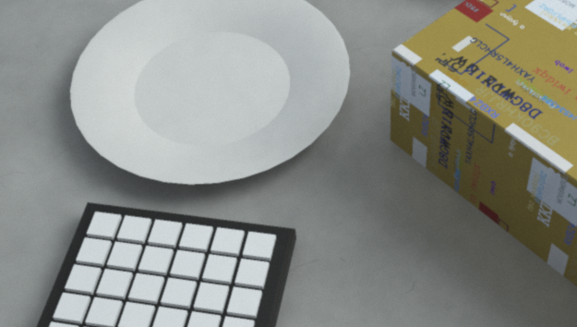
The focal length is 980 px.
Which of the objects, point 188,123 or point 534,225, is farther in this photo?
point 188,123

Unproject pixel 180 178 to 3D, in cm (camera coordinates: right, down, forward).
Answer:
(-6.6, 0.9, 60.1)

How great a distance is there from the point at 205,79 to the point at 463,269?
0.732 feet

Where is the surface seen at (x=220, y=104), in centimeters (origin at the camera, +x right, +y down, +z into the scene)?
(-4.6, -3.9, 65.4)

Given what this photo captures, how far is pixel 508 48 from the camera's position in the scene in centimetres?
56.1

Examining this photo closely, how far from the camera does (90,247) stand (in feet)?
1.877

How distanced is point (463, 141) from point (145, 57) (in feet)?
0.802

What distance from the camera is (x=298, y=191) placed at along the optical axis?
60.9cm

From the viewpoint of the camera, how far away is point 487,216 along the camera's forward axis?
58.6 centimetres

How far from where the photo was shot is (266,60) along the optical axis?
678mm

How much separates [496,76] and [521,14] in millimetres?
54

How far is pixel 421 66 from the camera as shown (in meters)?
0.556

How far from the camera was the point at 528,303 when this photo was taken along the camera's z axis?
21.60 inches

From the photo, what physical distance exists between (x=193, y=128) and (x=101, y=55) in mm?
92

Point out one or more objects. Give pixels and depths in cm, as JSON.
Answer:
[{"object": "plate", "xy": [210, 82], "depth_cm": 66.8}]

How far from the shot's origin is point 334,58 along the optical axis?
0.659 m
